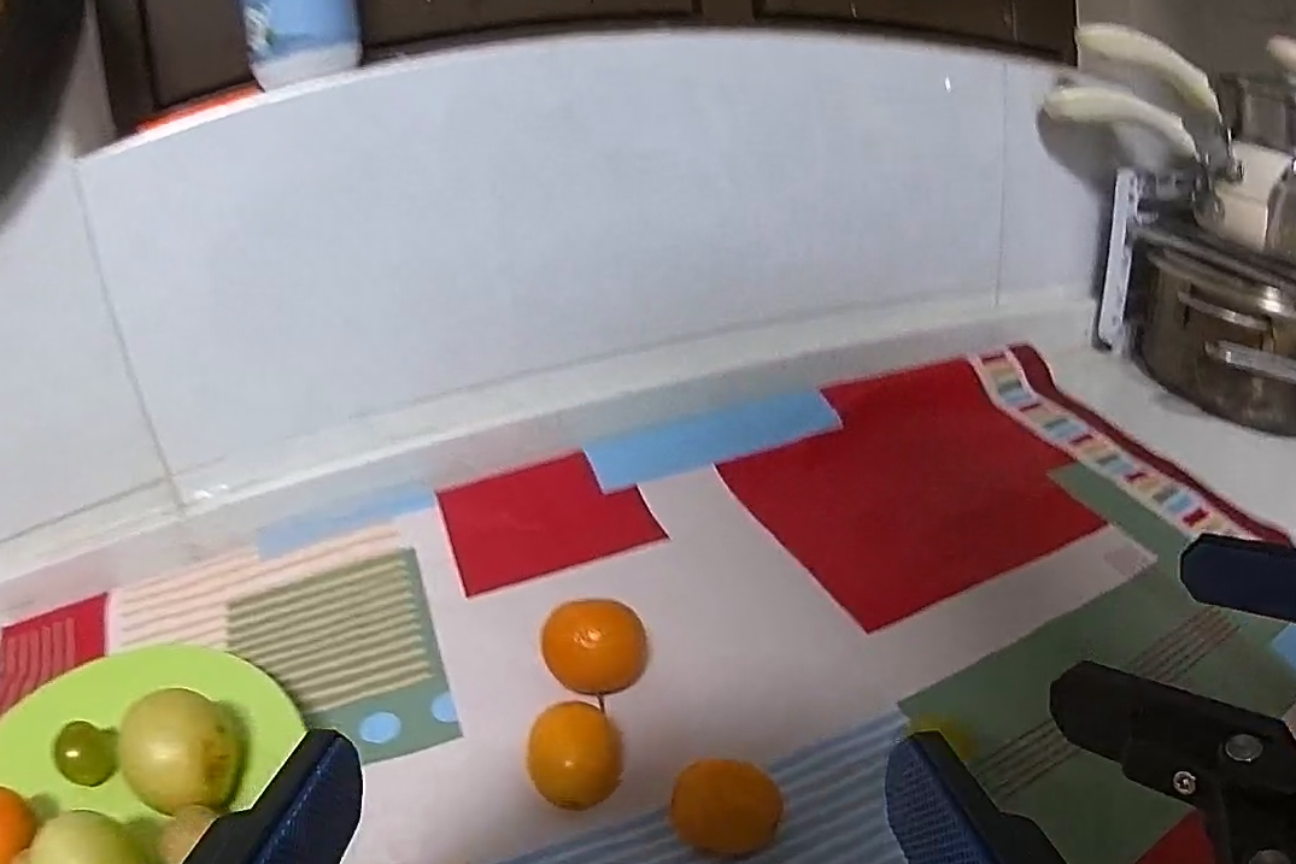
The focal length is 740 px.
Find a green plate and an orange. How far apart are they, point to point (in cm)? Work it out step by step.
Green plate: pixel (18, 760), depth ~ 24.7 cm
Orange: pixel (594, 641), depth ~ 26.9 cm
Difference in the image plane ~ 27.7 cm
Depth difference = 26.9 - 24.7 = 2.2 cm
Total distance = sqrt(difference in the image plane**2 + depth difference**2) = sqrt(27.7**2 + 2.2**2) = 27.8 cm
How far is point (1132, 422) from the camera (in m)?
0.434
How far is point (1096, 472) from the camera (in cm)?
37.9
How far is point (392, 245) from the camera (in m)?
0.343
